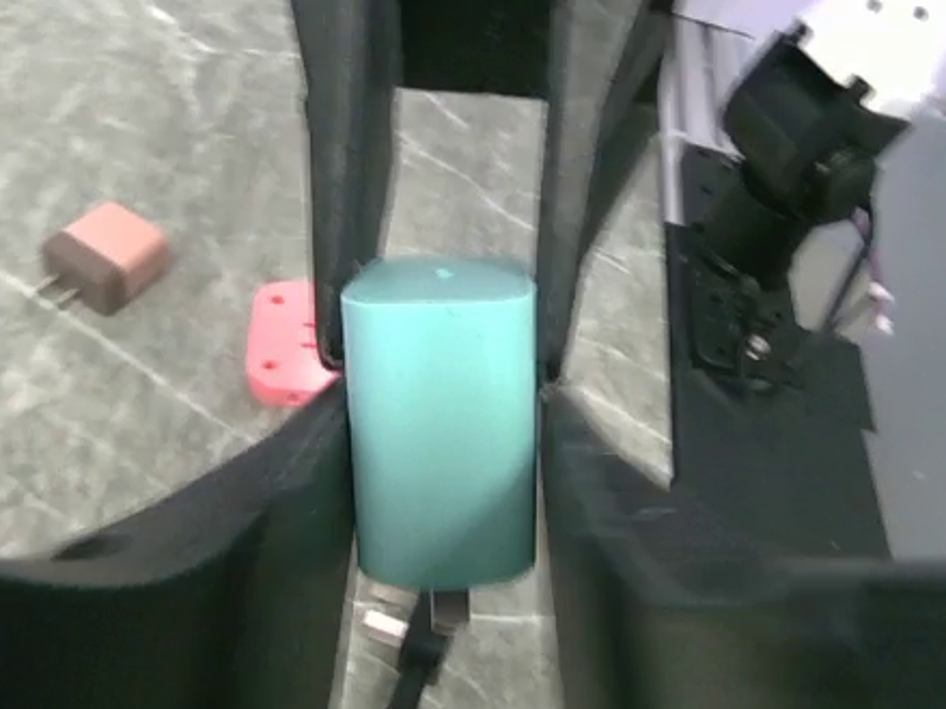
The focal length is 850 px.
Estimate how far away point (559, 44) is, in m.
0.125
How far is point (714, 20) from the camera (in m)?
0.742
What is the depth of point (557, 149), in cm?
12.5
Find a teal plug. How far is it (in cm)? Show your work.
Pixel: (438, 328)
Edges: (352, 424), (535, 424)
Size in pixels = 535 - 352 = 183 px
Physical size ≈ 2.5 cm
Depth = focal length × physical size / size in pixels = 850 × 2.5 / 183 = 11.6 cm
